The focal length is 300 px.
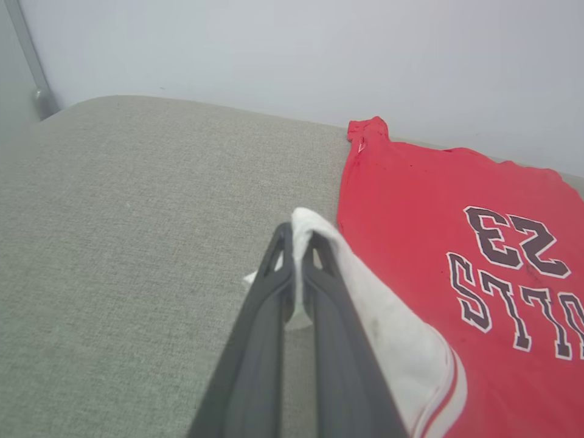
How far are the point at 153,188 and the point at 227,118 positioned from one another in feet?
0.61

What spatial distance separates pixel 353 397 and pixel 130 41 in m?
0.75

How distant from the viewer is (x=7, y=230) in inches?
9.38

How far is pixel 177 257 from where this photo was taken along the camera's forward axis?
0.23 meters

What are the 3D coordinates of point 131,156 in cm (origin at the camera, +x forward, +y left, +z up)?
(32.4, 17.1, 6.7)

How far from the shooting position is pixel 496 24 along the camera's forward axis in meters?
0.47

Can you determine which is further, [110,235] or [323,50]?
[323,50]

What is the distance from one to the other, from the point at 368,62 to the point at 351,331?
597mm

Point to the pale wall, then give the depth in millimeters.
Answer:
(349,48), 539 millimeters

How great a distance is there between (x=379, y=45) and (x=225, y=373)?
0.61 meters

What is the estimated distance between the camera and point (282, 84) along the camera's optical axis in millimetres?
605

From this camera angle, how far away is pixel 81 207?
26.1cm

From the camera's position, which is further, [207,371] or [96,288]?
[96,288]

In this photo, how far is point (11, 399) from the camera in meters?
0.16

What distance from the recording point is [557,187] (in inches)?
14.96

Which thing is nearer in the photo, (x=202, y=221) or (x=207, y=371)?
(x=207, y=371)

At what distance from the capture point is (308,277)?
79 mm

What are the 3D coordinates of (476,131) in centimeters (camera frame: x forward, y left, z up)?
(60.0, -39.4, 18.7)
